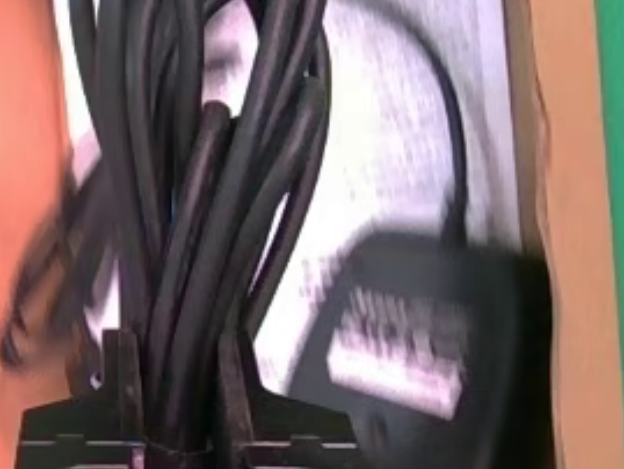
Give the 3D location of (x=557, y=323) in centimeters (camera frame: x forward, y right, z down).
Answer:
(22.5, 5.0, 1.9)

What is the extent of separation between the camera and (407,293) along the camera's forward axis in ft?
0.798

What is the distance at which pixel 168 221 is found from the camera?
0.512ft

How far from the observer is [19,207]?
0.994ft

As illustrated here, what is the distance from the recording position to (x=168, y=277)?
15.2 centimetres

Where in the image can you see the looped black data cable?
(207, 56)

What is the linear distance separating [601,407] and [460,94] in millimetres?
75

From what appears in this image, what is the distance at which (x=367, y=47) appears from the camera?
252 mm

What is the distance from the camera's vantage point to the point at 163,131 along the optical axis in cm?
15.7

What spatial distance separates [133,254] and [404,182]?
10.4cm

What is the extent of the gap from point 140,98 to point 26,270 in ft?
0.520

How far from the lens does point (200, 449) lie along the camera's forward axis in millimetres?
153

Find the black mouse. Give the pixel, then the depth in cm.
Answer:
(423, 361), 24.0 cm

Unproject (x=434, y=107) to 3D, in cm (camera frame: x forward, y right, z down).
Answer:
(24.3, 2.6, -2.8)

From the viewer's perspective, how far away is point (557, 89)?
0.743ft
